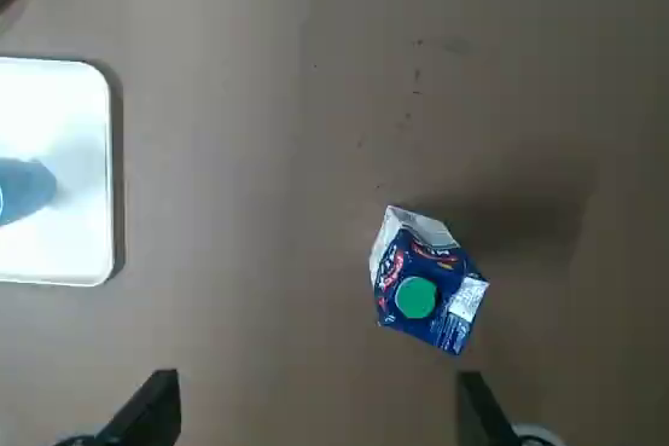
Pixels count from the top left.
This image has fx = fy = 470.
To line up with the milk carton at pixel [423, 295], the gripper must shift right.
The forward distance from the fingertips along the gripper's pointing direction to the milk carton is 224 mm.
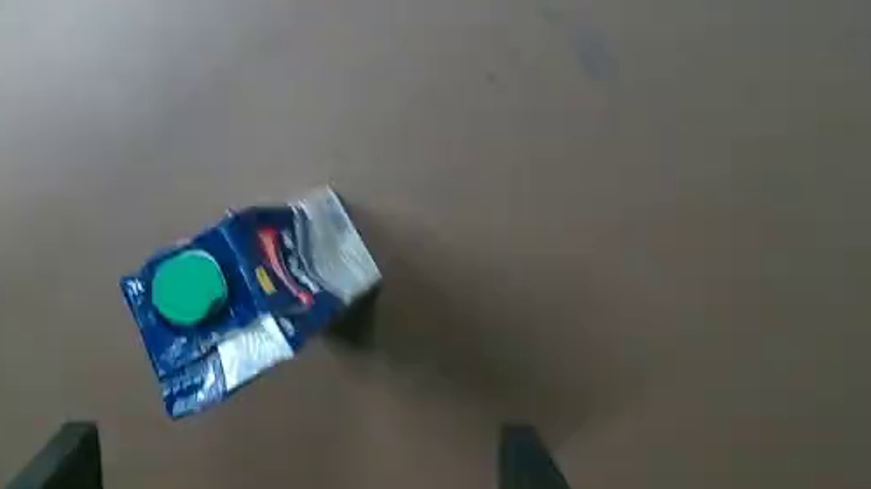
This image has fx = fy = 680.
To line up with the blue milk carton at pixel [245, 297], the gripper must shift left.
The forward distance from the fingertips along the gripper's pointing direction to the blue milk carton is 152 mm.
